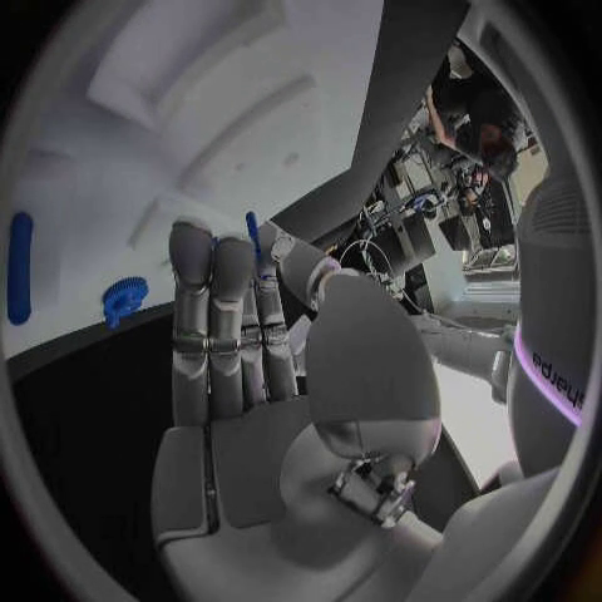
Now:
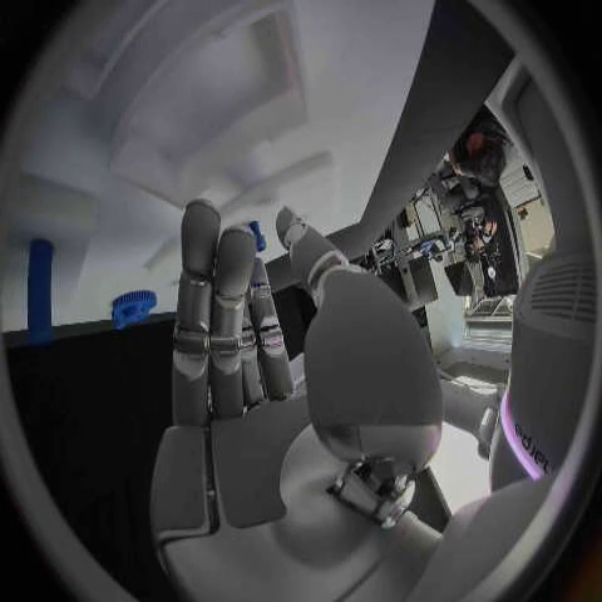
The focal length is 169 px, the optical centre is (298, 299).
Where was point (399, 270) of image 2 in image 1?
[394, 229]
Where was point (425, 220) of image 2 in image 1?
[416, 176]
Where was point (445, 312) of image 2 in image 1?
[443, 269]
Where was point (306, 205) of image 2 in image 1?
[293, 146]
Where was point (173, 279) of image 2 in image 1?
[162, 258]
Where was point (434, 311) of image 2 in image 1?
[432, 268]
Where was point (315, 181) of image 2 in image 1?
[300, 115]
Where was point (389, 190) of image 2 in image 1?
[377, 128]
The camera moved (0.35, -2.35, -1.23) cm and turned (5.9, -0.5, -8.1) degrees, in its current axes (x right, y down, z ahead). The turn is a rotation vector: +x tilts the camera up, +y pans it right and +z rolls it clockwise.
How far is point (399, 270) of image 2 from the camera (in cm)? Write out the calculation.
Match in image 1: (394, 229)
Lens distortion: too large to triangulate
Depth by eye ≈ 113.5 cm
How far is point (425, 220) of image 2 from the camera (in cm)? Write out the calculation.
Match in image 1: (416, 176)
Lens distortion: too large to triangulate
Depth by eye ≈ 231.7 cm
